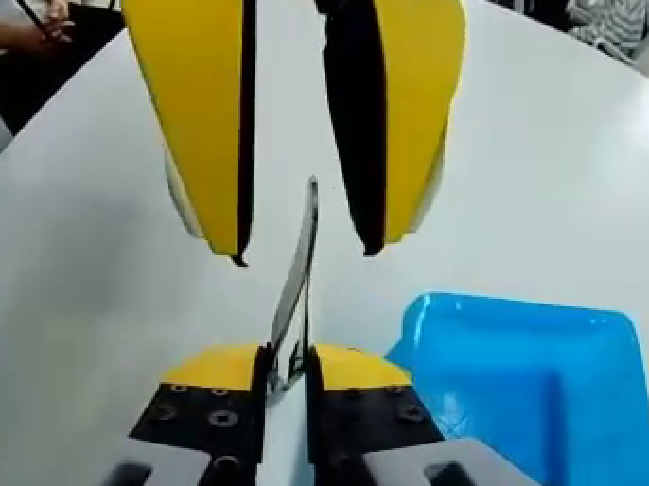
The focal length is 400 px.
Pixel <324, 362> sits 0.104 m from the camera.
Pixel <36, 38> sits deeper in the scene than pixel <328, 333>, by 0.366 m.
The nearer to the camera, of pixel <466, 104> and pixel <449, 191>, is pixel <449, 191>.
